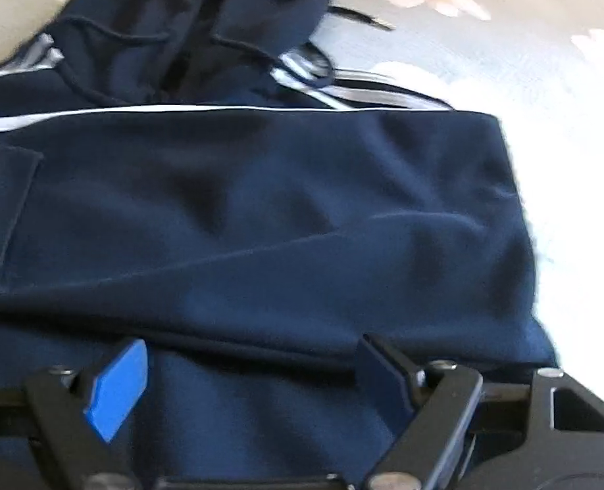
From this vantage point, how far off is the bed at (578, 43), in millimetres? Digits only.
539
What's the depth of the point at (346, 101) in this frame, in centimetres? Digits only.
34.8
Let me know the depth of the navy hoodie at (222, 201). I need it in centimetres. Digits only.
27.7
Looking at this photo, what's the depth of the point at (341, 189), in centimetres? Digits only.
29.3
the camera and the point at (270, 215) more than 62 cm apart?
No
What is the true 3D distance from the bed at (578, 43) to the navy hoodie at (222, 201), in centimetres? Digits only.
55.0
